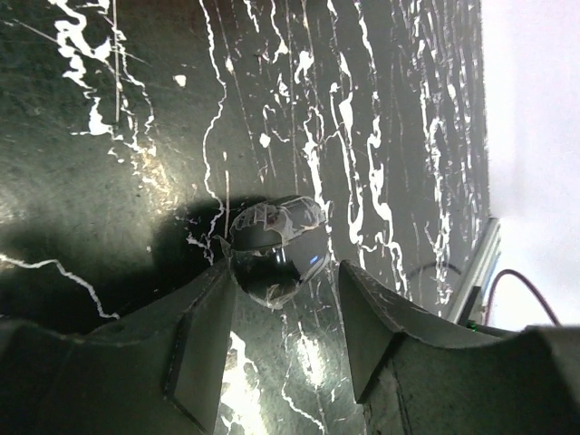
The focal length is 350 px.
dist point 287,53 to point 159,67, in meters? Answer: 0.077 m
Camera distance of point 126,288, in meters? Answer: 0.119 m
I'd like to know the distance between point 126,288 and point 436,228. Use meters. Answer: 0.336 m
